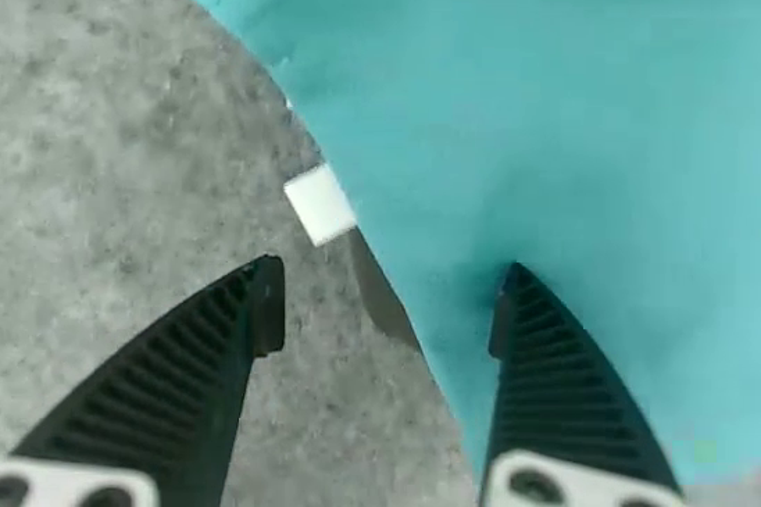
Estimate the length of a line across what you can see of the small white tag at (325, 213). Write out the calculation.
True span ≈ 1.9 cm
Endpoints: (303, 172), (338, 236)
Span in the image = √((338 − 303)² + (236 − 172)²) = 73 px
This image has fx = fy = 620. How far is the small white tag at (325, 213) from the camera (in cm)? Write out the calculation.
Depth = focal length × true span ÷ span in the image = 620 × 1.9 ÷ 73 = 16.1 cm
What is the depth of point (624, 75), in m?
0.133
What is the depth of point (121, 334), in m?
0.181
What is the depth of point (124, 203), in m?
0.164
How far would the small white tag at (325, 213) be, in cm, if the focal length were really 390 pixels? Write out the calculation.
Depth = focal length × true span ÷ span in the image = 390 × 1.9 ÷ 73 = 10.2 cm
